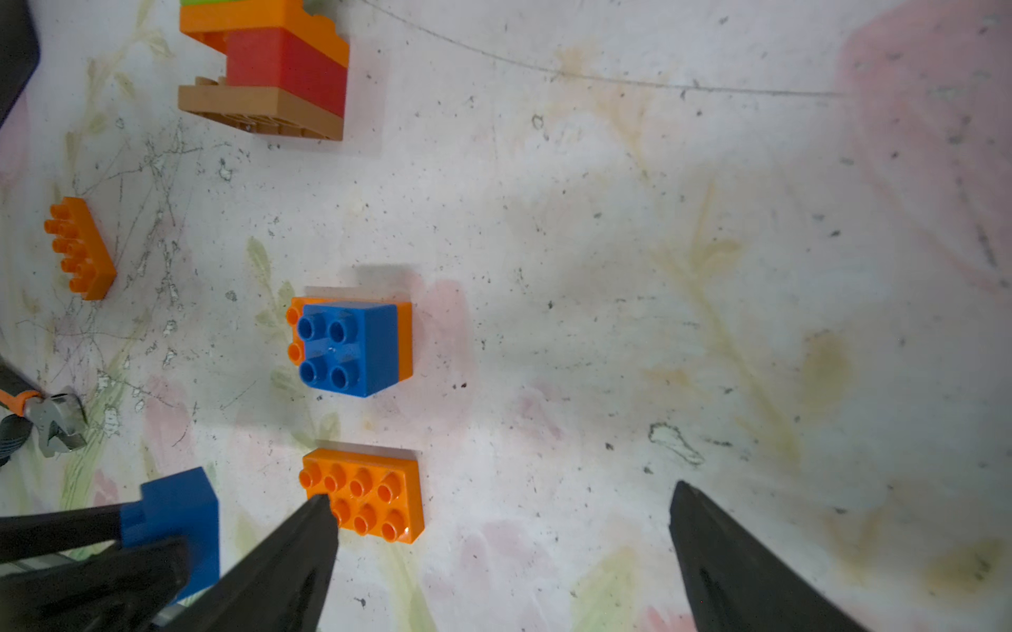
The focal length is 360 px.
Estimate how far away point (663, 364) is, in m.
0.12
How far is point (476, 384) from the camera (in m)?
0.15
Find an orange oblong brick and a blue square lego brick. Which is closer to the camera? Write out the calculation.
Orange oblong brick: at (381, 514), depth ≈ 16.1 cm
Blue square lego brick: at (346, 330), depth ≈ 12.7 cm
Compare the depths: 12.7 < 16.1
Closer: blue square lego brick
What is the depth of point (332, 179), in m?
0.17
